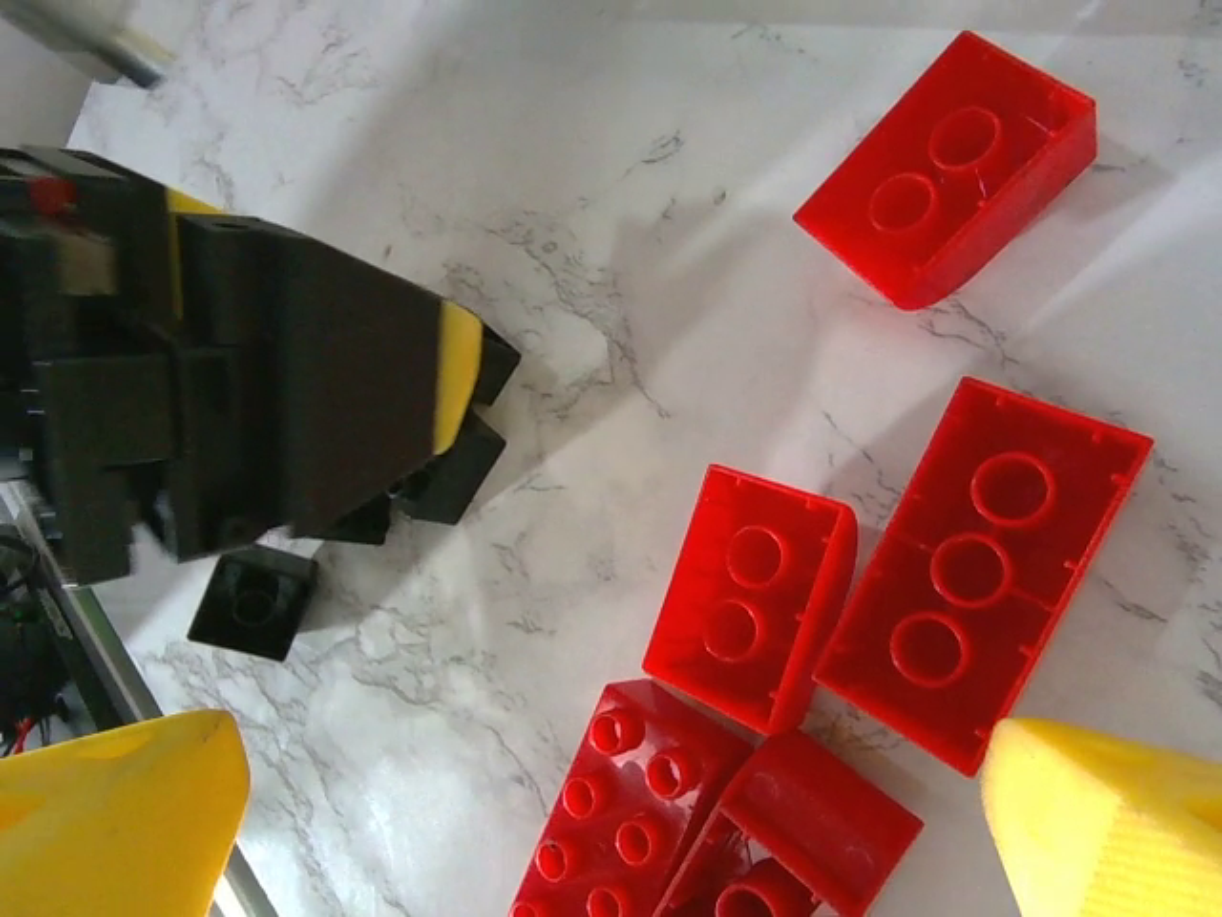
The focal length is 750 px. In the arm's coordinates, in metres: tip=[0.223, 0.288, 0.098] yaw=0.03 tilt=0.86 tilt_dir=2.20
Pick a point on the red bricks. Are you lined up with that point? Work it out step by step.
Red bricks: at (749, 597)
Where the gripper would land, going straight down: (805, 718)
Offset right in the picture ≈ -0.009 m
Offset up in the picture ≈ 0.024 m
Picture right, in the arm's axes = (cos(yaw), sin(yaw)) = (cos(0.03), sin(0.03)) = (1.000, 0.030)
Picture up, in the arm's axes = (-sin(yaw), cos(yaw)) = (-0.030, 1.000)
Move = offset right × picture right + offset up × picture up = -0.009 × (1.000, 0.030) + 0.024 × (-0.030, 1.000) = (-0.010, 0.024) m
Target = tip + move = (0.223, 0.288) + (-0.010, 0.024) = (0.213, 0.312) m
Distance to move = √((-0.010)² + 0.024²) = 0.026 m
Lined up (within 0.02 m)? 0.026 ≥ 0.02, so no
